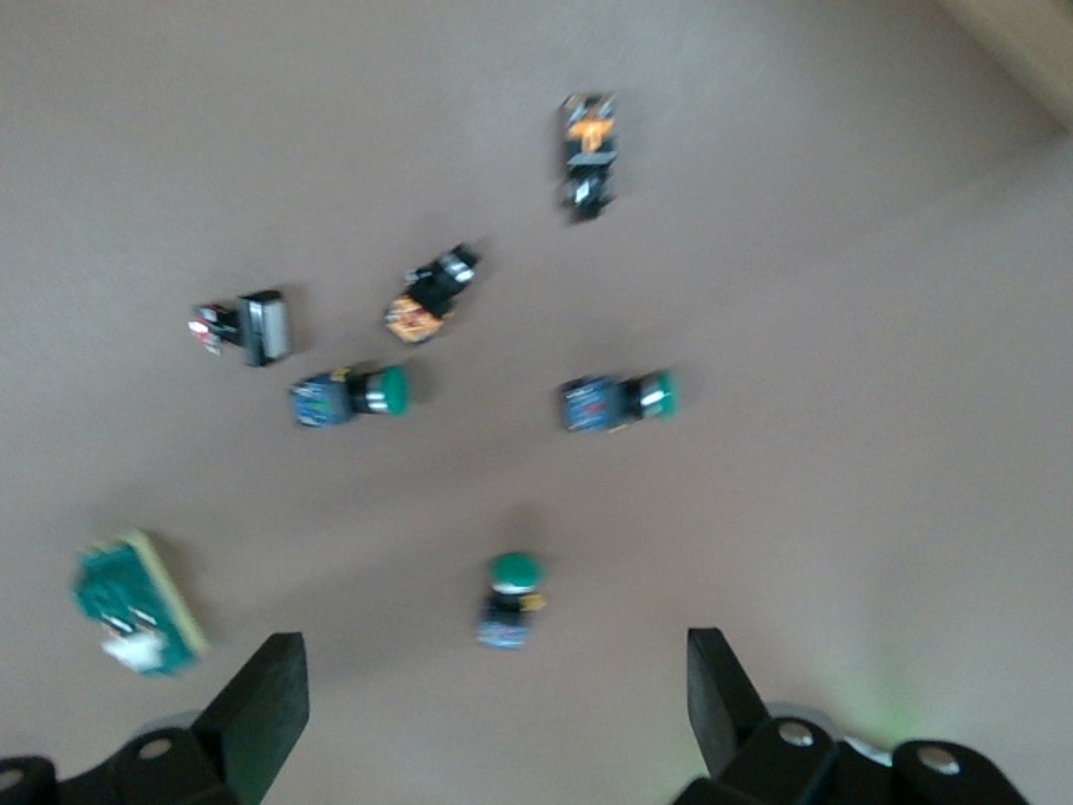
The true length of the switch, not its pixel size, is 12.2 cm.
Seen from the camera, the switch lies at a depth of 50.6 cm.
